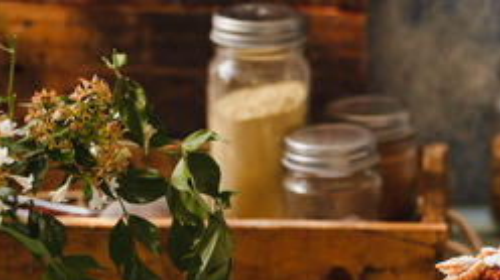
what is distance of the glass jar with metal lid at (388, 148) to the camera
1.27 metres.
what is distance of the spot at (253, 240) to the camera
1.18 metres.
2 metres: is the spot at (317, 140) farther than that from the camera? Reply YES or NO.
NO.
